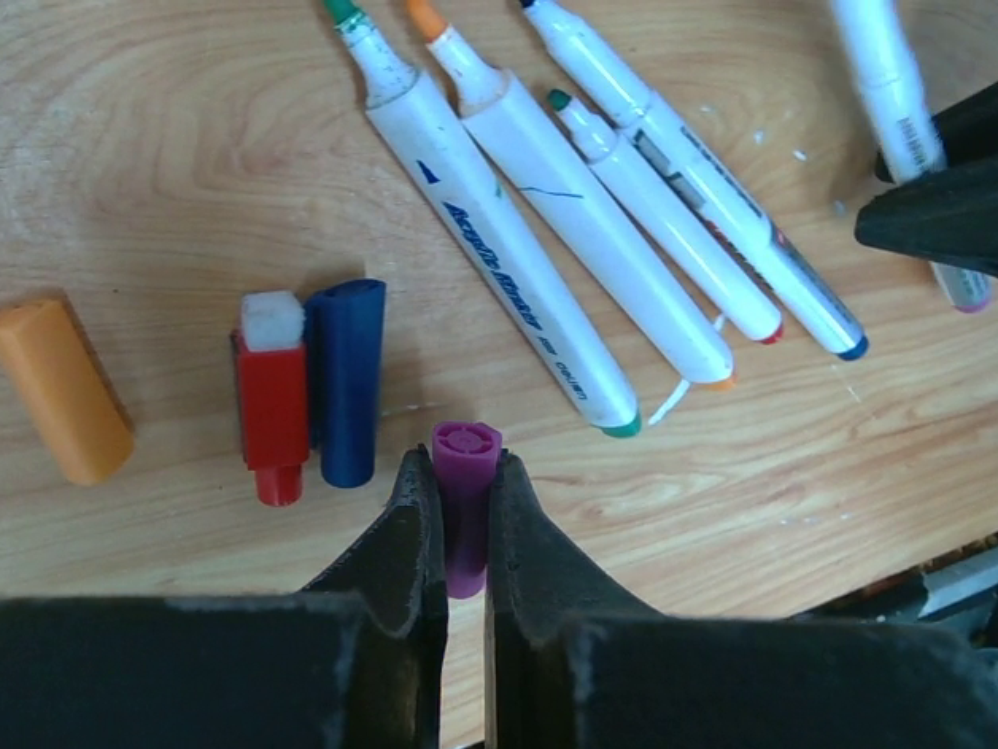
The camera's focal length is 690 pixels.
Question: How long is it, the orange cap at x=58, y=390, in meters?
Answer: 0.032m.

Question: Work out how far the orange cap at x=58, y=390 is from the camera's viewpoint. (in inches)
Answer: Approximately 4.4in.

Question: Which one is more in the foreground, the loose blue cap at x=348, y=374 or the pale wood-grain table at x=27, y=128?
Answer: Should be the pale wood-grain table.

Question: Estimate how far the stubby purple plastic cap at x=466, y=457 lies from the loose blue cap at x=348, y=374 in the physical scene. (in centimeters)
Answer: My estimate is 2.8cm.

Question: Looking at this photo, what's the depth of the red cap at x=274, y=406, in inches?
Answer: I'd say 4.8in.

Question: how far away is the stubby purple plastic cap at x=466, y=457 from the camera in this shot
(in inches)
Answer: That's 4.8in.

